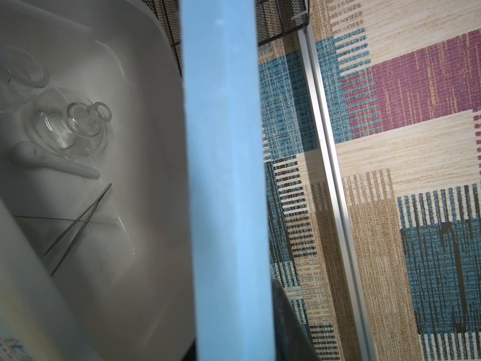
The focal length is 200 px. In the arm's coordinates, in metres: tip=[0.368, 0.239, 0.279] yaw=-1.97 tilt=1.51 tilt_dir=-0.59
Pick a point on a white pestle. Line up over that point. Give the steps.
White pestle: pixel (28, 153)
Where the gripper would land: (84, 321)
Error right in the image ≈ -0.053 m
Error up in the image ≈ 0.151 m
Image right, in the arm's axes = (cos(yaw), sin(yaw)) = (cos(-1.97), sin(-1.97)) = (-0.389, -0.921)
Image up, in the arm's axes = (-sin(yaw), cos(yaw)) = (0.921, -0.389)
Move = error right × image right + error up × image up = -0.053 × (-0.389, -0.921) + 0.151 × (0.921, -0.389) = (0.160, -0.010) m
Target = tip + move = (0.368, 0.239) + (0.160, -0.010) = (0.528, 0.229) m
Distance to move = √(0.160² + (-0.010)²) = 0.160 m
Lined up to begin with (within 0.02 m)? 0.160 ≥ 0.02, so no
